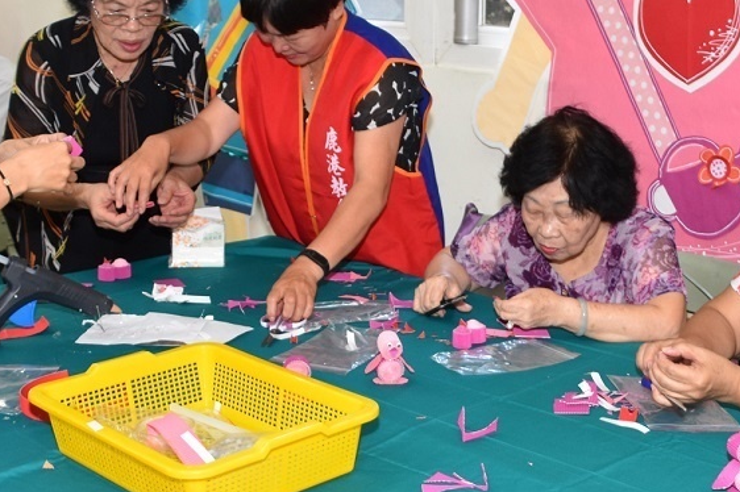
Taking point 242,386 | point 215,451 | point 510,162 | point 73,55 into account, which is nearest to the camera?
point 215,451

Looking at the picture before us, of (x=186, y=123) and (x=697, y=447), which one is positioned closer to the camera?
(x=697, y=447)

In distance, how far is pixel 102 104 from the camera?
119 inches

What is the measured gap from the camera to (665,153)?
3.43 metres

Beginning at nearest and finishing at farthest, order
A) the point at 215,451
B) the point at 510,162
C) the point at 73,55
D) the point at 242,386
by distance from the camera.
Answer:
the point at 215,451
the point at 242,386
the point at 510,162
the point at 73,55

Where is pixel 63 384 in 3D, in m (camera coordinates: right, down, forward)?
(-0.49, 0.22, 1.85)

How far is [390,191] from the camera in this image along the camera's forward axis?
288 centimetres

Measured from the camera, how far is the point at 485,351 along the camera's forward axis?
223 centimetres

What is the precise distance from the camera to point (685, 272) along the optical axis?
3.30 m

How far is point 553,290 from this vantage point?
2.57 metres

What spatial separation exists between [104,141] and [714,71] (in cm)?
171

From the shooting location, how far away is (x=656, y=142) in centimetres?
346

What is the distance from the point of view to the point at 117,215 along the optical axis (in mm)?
2800

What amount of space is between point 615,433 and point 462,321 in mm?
662

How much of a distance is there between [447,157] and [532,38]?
58 cm

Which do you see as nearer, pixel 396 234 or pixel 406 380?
pixel 406 380

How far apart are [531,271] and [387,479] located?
3.49 feet

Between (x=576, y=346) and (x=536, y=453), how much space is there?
569 mm

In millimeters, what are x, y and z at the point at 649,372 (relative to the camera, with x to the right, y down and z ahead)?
(480, 218, 1928)

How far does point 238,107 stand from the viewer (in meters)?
3.11

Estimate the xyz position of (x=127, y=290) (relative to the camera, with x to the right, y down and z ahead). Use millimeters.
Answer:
(-573, 106, 2724)

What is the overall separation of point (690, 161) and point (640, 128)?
21 centimetres

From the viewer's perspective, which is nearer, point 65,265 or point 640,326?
point 640,326
